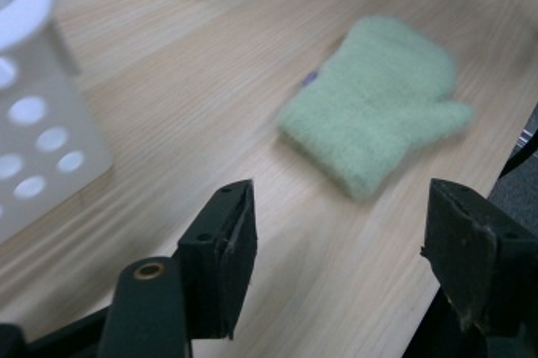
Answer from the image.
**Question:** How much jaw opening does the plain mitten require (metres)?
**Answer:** Approximately 0.067 metres

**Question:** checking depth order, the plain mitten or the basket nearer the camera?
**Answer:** The basket

